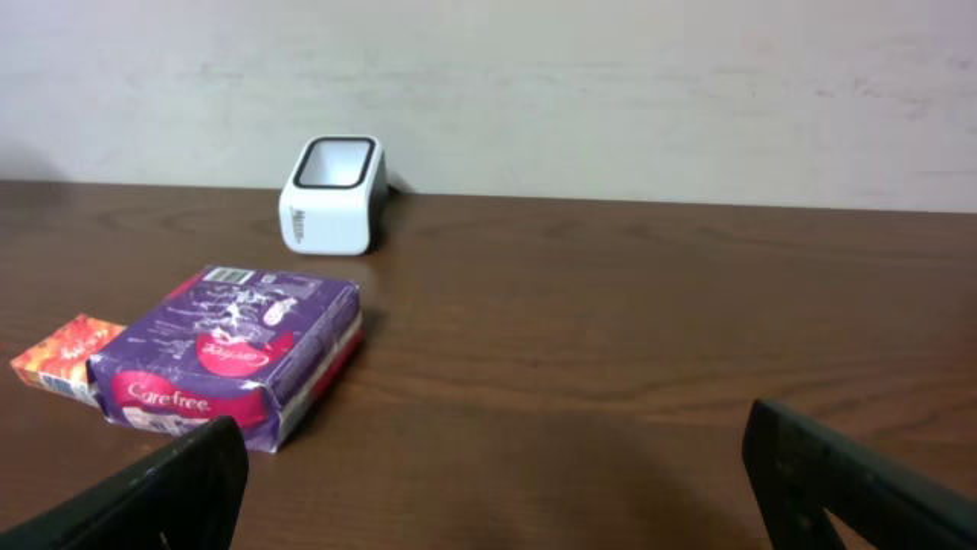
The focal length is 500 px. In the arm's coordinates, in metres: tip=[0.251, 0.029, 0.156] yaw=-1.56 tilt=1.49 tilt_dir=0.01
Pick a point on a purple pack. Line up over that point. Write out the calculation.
Purple pack: at (235, 352)
Where the gripper would land: below the image
Gap right in the image ~ -0.143 m
Gap up in the image ~ 0.157 m
Image right, in the arm's axes = (cos(yaw), sin(yaw)) = (cos(-1.56), sin(-1.56)) = (0.011, -1.000)
Image up, in the arm's axes = (-sin(yaw), cos(yaw)) = (1.000, 0.011)
Move = gap right * image right + gap up * image up = -0.143 * (0.011, -1.000) + 0.157 * (1.000, 0.011) = (0.155, 0.145) m
Goal = tip + move = (0.251, 0.029) + (0.155, 0.145) = (0.406, 0.174) m
Length of the move = sqrt(0.155**2 + 0.145**2) = 0.212 m
Lined up to begin with (within 0.02 m)? 0.212 >= 0.02, so no
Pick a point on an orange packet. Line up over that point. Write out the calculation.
Orange packet: at (49, 365)
Where the gripper would land: below the image
Gap right in the image ~ -0.279 m
Gap up in the image ~ 0.175 m
Image right, in the arm's axes = (cos(yaw), sin(yaw)) = (cos(-1.56), sin(-1.56)) = (0.011, -1.000)
Image up, in the arm's axes = (-sin(yaw), cos(yaw)) = (1.000, 0.011)
Move = gap right * image right + gap up * image up = -0.279 * (0.011, -1.000) + 0.175 * (1.000, 0.011) = (0.172, 0.281) m
Goal = tip + move = (0.251, 0.029) + (0.172, 0.281) = (0.423, 0.310) m
Length of the move = sqrt(0.172**2 + 0.281**2) = 0.329 m
Lined up to begin with (within 0.02 m)? 0.329 >= 0.02, so no
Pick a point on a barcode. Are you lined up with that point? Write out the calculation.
Barcode: at (225, 274)
Where the gripper would land: below the image
Gap right in the image ~ -0.188 m
Gap up in the image ~ 0.240 m
Image right, in the arm's axes = (cos(yaw), sin(yaw)) = (cos(-1.56), sin(-1.56)) = (0.011, -1.000)
Image up, in the arm's axes = (-sin(yaw), cos(yaw)) = (1.000, 0.011)
Move = gap right * image right + gap up * image up = -0.188 * (0.011, -1.000) + 0.240 * (1.000, 0.011) = (0.238, 0.191) m
Goal = tip + move = (0.251, 0.029) + (0.238, 0.191) = (0.489, 0.220) m
Length of the move = sqrt(0.238**2 + 0.191**2) = 0.305 m
Lined up (within 0.02 m)? 0.305 >= 0.02, so no
